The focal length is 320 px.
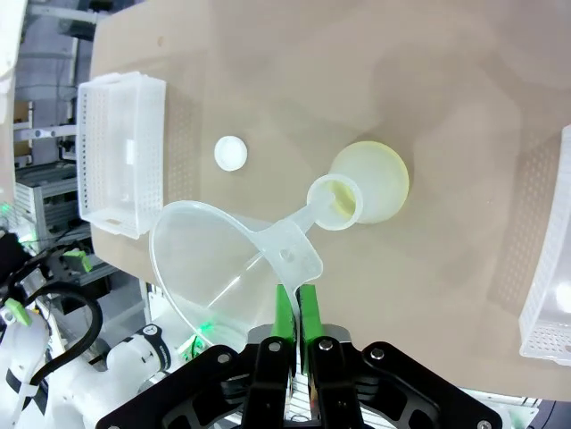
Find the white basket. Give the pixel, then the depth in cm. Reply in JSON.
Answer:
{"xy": [121, 153], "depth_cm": 60.9}

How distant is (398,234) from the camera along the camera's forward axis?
0.41m

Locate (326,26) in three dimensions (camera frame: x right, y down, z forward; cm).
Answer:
(5.3, -26.4, 38.7)

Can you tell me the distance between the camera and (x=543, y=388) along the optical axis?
344 mm

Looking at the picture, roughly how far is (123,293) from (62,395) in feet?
5.92

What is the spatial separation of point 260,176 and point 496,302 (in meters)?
0.39

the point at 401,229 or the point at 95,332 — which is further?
the point at 95,332

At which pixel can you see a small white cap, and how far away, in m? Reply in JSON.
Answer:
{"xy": [230, 153], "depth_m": 0.486}

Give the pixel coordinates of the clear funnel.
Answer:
[214,258]

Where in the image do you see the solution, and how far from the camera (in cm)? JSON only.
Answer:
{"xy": [384, 179], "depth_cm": 34.2}

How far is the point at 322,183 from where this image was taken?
0.27 meters

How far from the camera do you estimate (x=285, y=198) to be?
1.544 ft

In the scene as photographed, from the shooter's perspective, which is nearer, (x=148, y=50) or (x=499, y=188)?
(x=499, y=188)

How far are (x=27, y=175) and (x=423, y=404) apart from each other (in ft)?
7.25

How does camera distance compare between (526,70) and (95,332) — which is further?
(95,332)

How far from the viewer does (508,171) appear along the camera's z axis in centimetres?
33.2

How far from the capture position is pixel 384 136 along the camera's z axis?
0.39 metres

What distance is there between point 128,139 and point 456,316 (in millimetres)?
666

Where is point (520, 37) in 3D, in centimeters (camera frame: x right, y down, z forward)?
(29.3, -22.9, 28.2)

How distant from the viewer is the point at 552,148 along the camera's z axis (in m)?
0.30

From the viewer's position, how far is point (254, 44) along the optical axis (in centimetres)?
43.5
